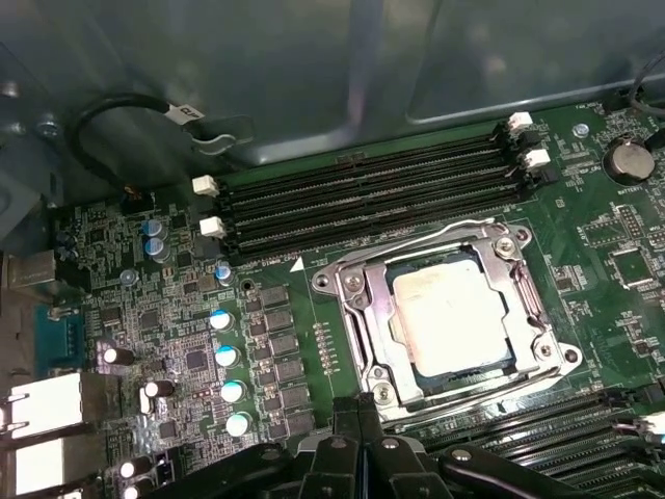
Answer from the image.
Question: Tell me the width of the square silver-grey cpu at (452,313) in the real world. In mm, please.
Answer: 45 mm or so.

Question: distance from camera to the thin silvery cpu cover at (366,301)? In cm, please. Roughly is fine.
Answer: Maybe 17 cm.

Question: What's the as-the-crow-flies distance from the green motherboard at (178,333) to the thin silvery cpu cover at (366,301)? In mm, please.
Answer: That's roughly 80 mm.

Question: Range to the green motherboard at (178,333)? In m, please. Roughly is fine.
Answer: I'd estimate 0.17 m.

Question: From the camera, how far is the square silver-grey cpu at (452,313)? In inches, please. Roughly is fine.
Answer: 7 in or so.

